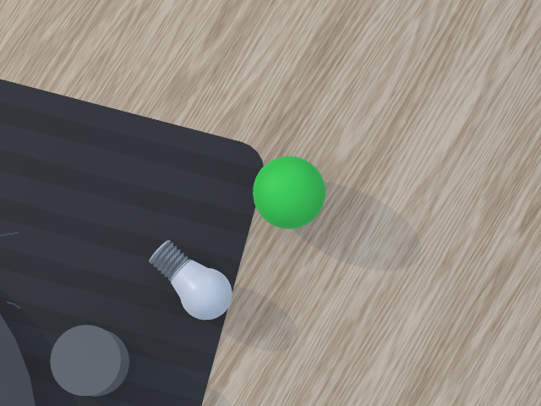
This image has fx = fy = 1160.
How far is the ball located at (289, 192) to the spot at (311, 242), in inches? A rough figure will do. 2 in
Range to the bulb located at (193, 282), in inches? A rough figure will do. 24 in
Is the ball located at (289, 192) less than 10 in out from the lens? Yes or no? no
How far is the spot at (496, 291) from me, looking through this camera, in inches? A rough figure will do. 25 in
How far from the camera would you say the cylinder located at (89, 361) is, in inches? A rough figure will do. 24 in
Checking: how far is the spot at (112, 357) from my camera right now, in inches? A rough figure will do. 24 in
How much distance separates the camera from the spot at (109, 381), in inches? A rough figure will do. 24 in
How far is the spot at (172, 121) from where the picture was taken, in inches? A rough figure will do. 26 in
